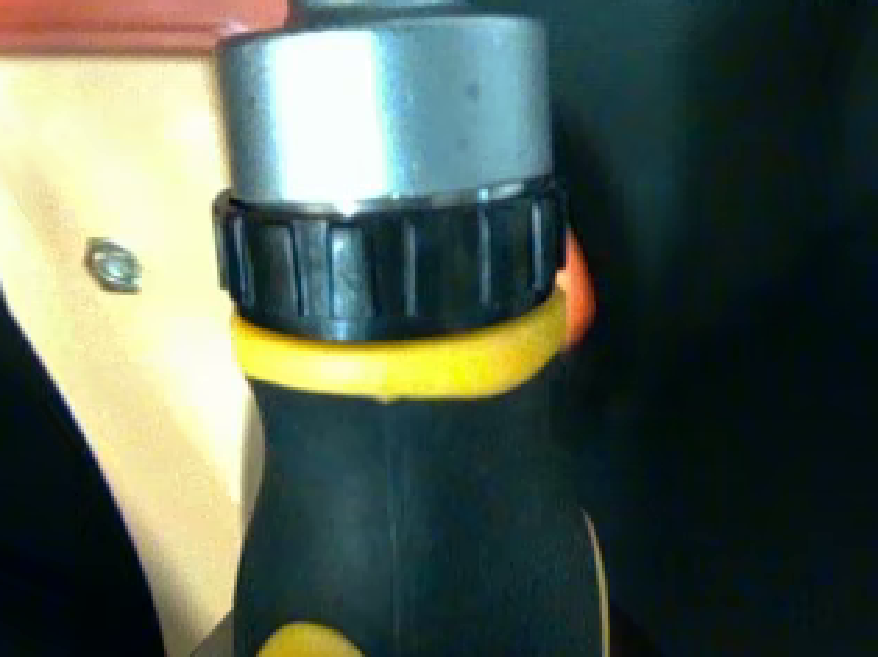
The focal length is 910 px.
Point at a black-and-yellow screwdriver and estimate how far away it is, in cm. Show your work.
Location: (422, 583)
Endpoints: (234, 335), (560, 321)
Apparent span = √((560 − 234)² + (335 − 321)²) = 326 px
Physical span ≈ 2.4 cm
Depth = focal length × physical span ÷ apparent span = 910 × 2.4 ÷ 326 = 6.7 cm
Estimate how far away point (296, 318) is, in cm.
6.4
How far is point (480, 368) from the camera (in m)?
0.064
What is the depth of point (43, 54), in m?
0.097
